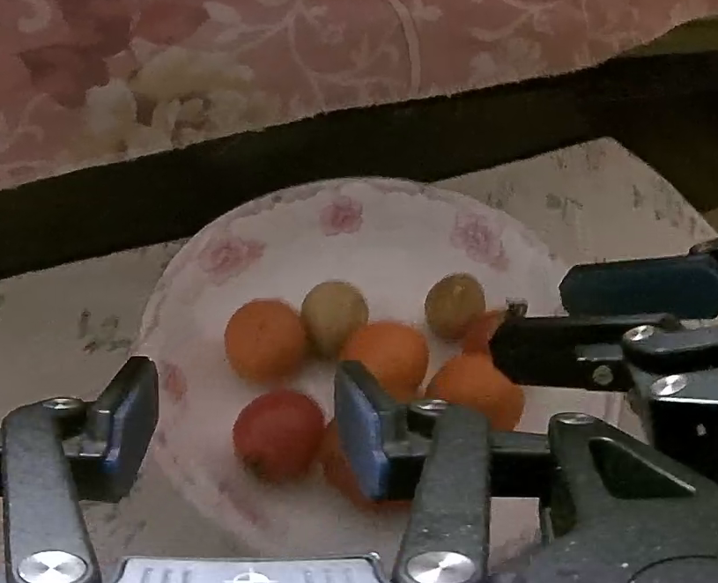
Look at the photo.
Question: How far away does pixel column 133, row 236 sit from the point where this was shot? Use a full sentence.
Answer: Pixel column 133, row 236 lies at roughly 0.294 m from the camera.

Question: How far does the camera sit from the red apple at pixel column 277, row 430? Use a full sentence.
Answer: The red apple at pixel column 277, row 430 has a depth from the camera of 0.210 m.

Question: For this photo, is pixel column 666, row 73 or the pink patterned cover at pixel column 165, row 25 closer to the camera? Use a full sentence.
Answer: Of pixel column 666, row 73 and the pink patterned cover at pixel column 165, row 25, the one in front from the camera's view is the pink patterned cover at pixel column 165, row 25.

